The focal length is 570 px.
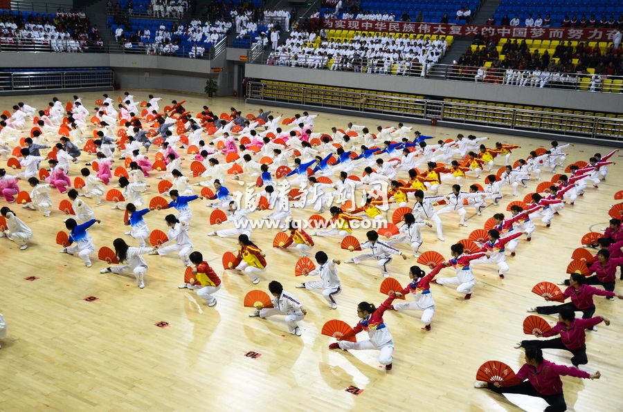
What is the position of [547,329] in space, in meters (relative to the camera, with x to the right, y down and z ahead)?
(3.03, 1.58, 7.27)

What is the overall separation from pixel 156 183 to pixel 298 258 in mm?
5830

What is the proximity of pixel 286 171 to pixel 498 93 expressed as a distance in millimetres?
12820

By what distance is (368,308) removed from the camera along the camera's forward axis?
685 cm

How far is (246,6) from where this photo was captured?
32812mm

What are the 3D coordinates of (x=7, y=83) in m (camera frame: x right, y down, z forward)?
(-14.95, -6.02, 27.95)

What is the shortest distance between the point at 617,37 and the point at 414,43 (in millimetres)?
8552

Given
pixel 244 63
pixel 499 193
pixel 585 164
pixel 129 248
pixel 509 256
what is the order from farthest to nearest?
pixel 244 63
pixel 585 164
pixel 499 193
pixel 509 256
pixel 129 248

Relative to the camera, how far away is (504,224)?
409 inches

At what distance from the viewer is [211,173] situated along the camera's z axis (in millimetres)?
14242

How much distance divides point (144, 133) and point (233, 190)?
5.00 m

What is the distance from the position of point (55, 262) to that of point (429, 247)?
262 inches

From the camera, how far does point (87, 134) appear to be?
19859 millimetres

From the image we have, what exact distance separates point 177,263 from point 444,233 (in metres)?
5.42

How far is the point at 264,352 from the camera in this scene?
22.7 ft

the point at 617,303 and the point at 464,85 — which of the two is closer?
the point at 617,303

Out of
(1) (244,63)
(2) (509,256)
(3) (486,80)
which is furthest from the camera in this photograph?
(1) (244,63)

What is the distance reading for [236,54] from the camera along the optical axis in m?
31.1

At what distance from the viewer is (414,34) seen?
91.6 feet

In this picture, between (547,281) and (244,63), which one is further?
(244,63)

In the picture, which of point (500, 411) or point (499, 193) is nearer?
point (500, 411)

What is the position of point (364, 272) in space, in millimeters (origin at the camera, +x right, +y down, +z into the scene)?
(895, 1129, 9594)

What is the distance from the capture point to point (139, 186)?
1262 centimetres
